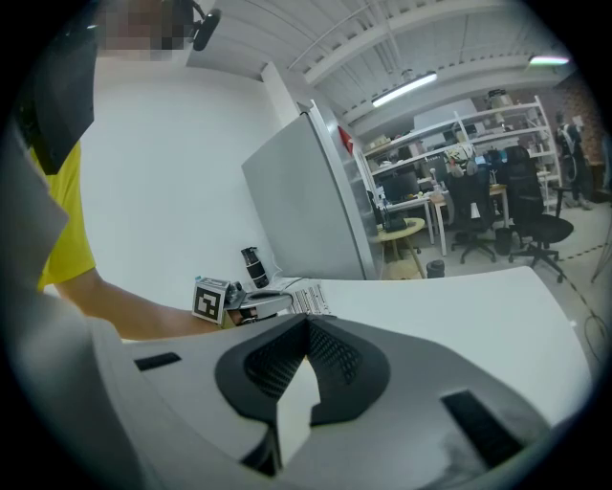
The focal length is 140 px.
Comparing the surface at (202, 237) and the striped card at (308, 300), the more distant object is the surface at (202, 237).
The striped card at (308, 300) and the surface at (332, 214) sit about 40.7 cm from each other.
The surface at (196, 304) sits 21.8 cm from the camera.
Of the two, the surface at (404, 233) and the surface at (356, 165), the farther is the surface at (404, 233).
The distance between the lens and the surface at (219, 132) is 78.3 cm.
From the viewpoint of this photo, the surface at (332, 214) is 60.4 cm away.
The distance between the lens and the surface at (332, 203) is 58.8 cm.
